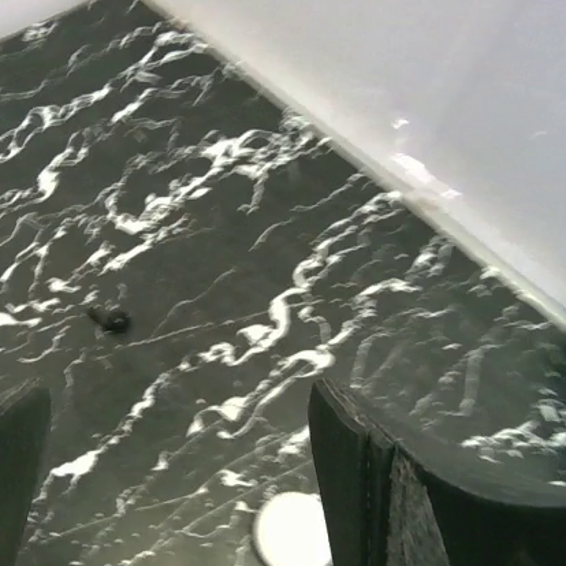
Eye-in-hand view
The axial distance from the jaws to the small dark earbud is 16.9 cm.
In the pointing direction, the distance still to close between the jaws and the white round puck is 2.2 cm.
Relative to my fingers, the white round puck is on my right.
Horizontally, the small dark earbud is offset from the gripper to the left.
